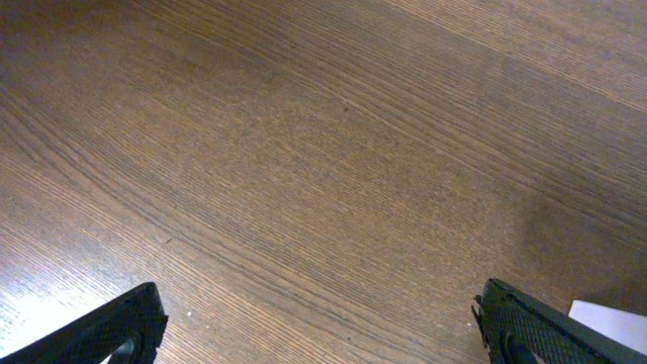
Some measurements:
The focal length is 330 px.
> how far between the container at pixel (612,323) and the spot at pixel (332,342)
18.1 cm
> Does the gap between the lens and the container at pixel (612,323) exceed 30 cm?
no
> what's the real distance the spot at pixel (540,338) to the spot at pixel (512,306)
1.0 cm
